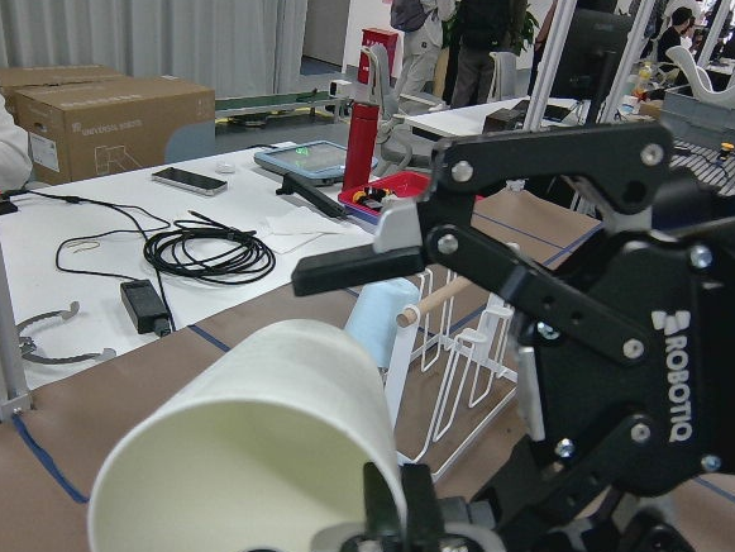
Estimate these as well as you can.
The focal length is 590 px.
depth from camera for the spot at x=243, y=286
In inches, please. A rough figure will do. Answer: 40 inches.
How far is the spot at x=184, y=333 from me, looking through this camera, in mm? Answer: 742 millimetres.
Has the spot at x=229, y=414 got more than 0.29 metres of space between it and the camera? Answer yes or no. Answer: No.
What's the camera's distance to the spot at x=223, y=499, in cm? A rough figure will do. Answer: 18 centimetres.
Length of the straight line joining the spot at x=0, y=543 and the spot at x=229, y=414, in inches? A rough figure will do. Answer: 16 inches.
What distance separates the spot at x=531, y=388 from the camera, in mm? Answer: 166 millimetres.
